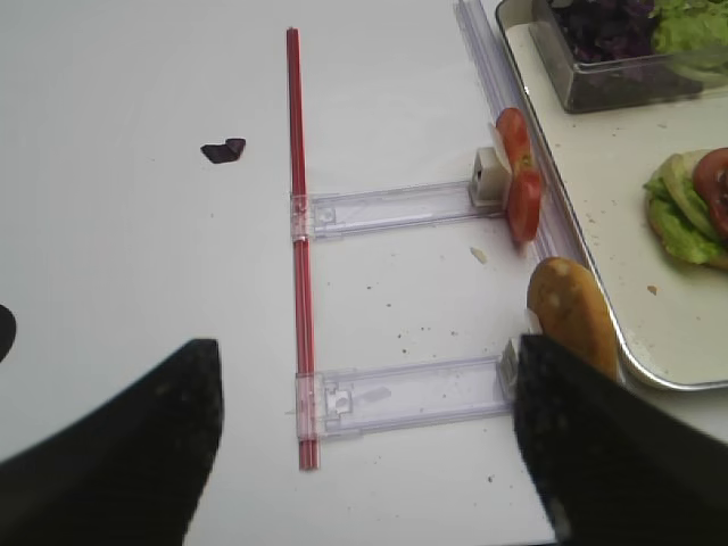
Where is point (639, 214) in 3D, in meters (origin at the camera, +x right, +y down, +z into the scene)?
(0.190, -0.022, 0.389)

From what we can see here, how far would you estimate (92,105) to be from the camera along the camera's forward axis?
0.497 metres

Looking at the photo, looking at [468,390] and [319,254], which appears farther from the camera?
[319,254]

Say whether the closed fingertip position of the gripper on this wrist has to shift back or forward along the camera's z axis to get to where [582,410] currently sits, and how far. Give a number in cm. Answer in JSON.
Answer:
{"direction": "back", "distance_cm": 3.3}

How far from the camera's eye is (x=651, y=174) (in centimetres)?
40.8

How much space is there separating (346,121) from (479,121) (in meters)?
0.109

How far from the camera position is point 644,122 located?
43.7 centimetres

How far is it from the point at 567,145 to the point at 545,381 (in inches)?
14.35

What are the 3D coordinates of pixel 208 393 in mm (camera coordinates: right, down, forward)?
(-31, 29, 111)

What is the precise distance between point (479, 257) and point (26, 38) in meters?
0.502

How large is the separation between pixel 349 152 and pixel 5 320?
270 mm

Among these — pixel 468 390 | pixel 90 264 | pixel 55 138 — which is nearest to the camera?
pixel 468 390

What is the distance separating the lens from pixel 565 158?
1.385ft

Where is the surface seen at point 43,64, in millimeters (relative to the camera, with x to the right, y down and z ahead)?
(-305, -173, 534)

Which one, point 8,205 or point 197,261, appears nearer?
point 197,261

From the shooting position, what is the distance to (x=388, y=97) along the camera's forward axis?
0.476 m

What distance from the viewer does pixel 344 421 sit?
0.327 metres

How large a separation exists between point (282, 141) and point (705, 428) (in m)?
0.348

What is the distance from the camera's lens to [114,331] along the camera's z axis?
0.370 m

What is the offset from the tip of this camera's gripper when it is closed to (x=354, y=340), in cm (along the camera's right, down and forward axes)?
(-0.8, 3.2, 23.3)

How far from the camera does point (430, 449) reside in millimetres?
315

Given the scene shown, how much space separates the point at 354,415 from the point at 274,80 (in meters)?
0.310

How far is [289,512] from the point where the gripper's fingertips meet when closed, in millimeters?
219

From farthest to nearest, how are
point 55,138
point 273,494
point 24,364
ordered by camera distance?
point 55,138 → point 24,364 → point 273,494

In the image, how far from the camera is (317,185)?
427 millimetres

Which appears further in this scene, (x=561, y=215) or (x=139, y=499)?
(x=561, y=215)

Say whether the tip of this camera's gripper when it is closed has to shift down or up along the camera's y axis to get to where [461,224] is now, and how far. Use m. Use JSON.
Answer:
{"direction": "up", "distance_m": 0.044}
